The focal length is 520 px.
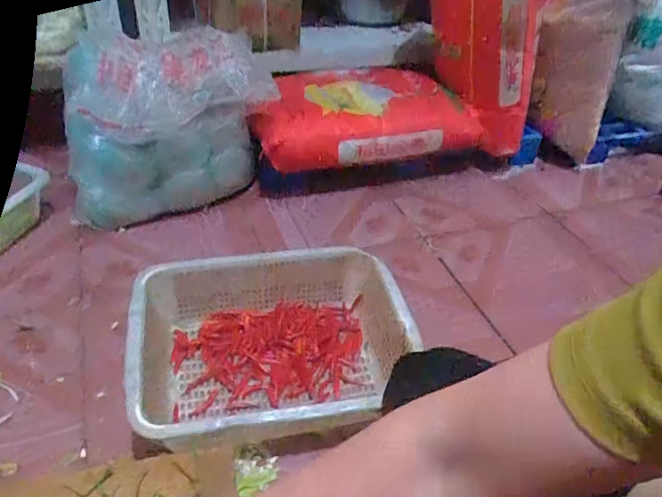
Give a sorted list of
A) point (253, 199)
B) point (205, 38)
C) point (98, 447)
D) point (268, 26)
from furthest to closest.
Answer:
point (268, 26)
point (253, 199)
point (205, 38)
point (98, 447)

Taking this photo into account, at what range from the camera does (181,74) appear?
1.16m

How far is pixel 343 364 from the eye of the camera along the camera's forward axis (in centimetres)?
100.8

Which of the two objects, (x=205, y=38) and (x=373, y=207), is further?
(x=373, y=207)

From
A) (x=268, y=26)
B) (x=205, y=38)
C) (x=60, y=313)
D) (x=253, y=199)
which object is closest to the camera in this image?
(x=60, y=313)

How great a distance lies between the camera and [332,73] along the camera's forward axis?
1.46 m

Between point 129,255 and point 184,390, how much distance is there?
469 millimetres

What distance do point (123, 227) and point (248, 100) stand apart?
451 millimetres

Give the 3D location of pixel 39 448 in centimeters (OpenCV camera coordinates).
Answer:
(-48.9, 33.6, 86.8)

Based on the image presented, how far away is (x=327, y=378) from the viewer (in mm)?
985

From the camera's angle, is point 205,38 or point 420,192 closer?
point 205,38

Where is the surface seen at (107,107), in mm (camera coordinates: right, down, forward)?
(-497, -313, 1160)

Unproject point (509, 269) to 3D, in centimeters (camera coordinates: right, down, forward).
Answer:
(39.8, 4.7, 116.0)

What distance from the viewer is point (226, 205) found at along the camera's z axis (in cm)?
134.2

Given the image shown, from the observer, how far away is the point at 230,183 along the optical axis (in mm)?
1301

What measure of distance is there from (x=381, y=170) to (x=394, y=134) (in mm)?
107

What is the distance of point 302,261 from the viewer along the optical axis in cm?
109.9

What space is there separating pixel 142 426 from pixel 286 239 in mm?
775

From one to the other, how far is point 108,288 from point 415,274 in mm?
722

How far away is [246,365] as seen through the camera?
1.00m

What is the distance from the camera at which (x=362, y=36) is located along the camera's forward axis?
1.66 meters

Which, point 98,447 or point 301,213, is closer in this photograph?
point 98,447

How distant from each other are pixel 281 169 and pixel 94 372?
0.65m
